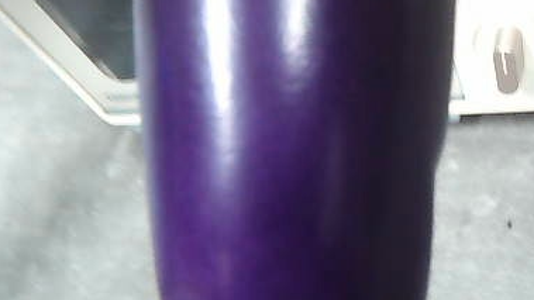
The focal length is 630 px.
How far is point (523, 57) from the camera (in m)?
0.318
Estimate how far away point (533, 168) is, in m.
0.371
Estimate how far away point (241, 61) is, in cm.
6.7
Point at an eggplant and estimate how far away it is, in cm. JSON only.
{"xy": [296, 17], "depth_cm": 6.5}
